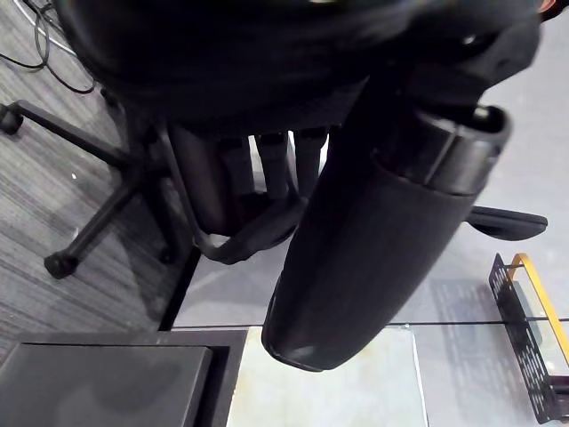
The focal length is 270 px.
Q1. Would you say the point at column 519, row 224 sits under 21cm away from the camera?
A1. no

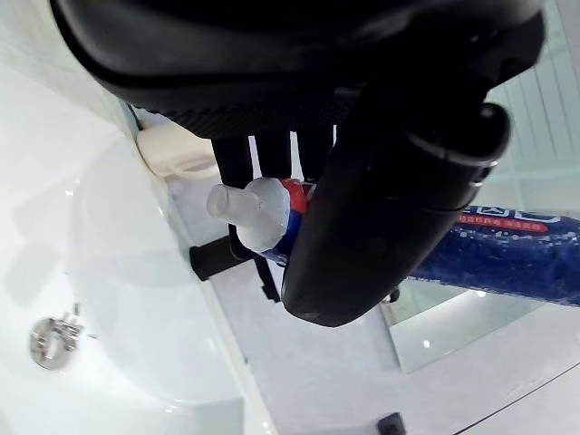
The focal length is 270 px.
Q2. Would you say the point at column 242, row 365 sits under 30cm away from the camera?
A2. no

